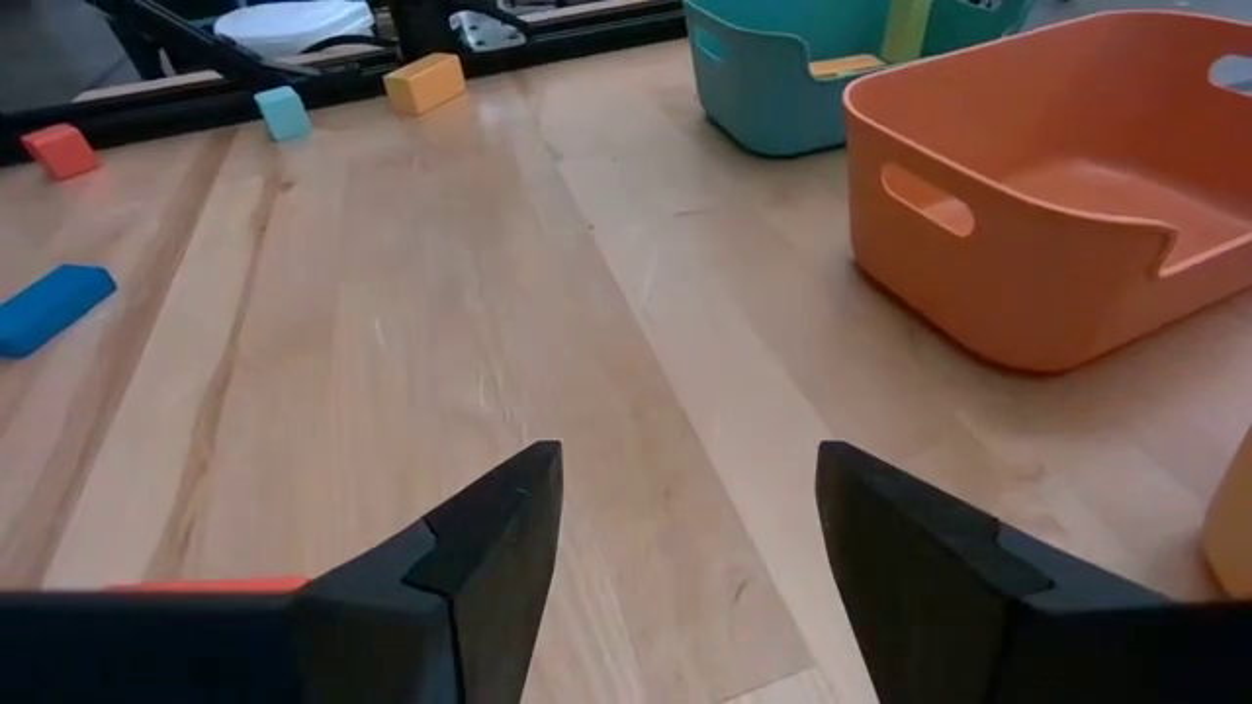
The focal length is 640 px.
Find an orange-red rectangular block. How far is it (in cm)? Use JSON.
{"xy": [59, 147], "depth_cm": 47.2}
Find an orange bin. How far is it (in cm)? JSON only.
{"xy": [1049, 145], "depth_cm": 34.8}
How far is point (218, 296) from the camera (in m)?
0.342
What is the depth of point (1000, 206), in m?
0.206
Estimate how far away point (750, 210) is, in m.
0.360
